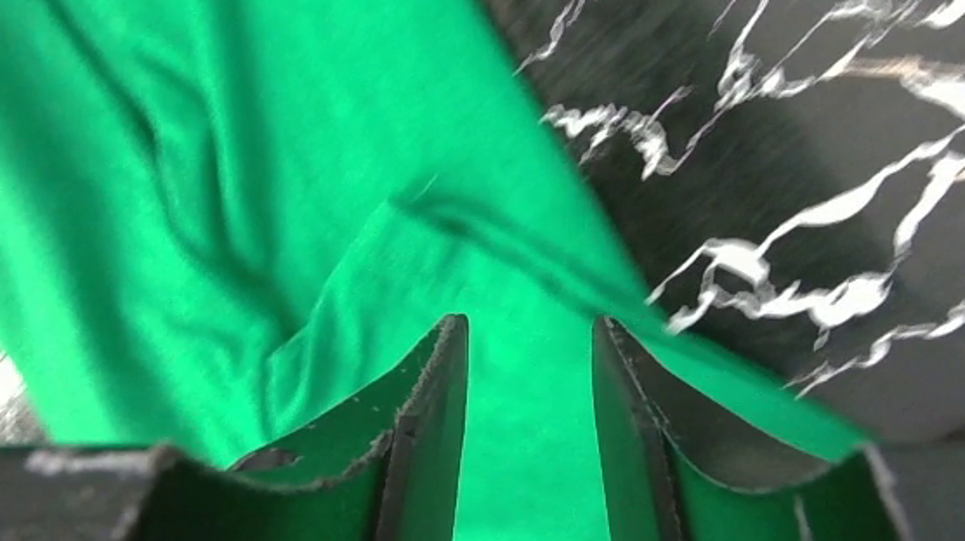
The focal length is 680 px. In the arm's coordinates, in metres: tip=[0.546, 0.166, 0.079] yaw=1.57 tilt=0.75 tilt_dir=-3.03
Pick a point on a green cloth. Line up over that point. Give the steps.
Green cloth: pixel (264, 153)
Spot straight below the gripper: (551, 283)
Offset right in the picture ≈ -0.090 m
Offset up in the picture ≈ 0.040 m
Picture right, in the arm's axes = (cos(yaw), sin(yaw)) = (cos(1.57), sin(1.57)) = (0.001, 1.000)
Picture up, in the arm's axes = (-sin(yaw), cos(yaw)) = (-1.000, 0.001)
Move = offset right × picture right + offset up × picture up = -0.090 × (0.001, 1.000) + 0.040 × (-1.000, 0.001) = (-0.040, -0.090) m
Target = tip + move = (0.546, 0.166) + (-0.040, -0.090) = (0.506, 0.076) m
Distance to move = √((-0.040)² + (-0.090)²) = 0.098 m
Lined up before the move (within 0.02 m)? 0.098 ≥ 0.02, so no
